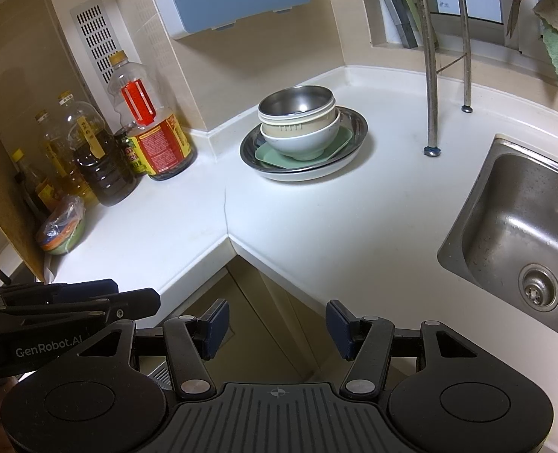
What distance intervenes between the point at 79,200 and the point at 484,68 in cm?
94.8

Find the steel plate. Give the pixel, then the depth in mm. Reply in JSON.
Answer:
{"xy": [356, 127], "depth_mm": 433}

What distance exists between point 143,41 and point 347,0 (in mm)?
524

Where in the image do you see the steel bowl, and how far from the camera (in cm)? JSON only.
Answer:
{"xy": [295, 100], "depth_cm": 43.0}

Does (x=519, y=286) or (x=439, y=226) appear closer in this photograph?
(x=439, y=226)

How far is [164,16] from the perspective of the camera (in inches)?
14.17

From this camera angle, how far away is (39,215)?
54.3 cm

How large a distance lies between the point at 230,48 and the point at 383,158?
0.374 m

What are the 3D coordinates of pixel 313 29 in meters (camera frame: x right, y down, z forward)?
(0.090, -0.513, 0.603)

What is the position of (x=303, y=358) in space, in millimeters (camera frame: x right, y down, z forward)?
(74, 392, 779)

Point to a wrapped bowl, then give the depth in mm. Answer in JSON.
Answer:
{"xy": [62, 230], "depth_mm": 454}

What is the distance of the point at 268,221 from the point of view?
0.391 m

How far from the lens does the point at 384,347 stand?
7.5cm

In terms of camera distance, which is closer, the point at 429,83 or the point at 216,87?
the point at 429,83

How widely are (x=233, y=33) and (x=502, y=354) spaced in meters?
0.667

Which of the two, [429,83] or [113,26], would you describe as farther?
[113,26]

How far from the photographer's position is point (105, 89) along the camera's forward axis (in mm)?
537

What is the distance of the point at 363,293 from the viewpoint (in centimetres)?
27.6

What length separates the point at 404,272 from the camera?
279 mm

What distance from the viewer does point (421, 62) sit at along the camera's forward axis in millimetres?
556
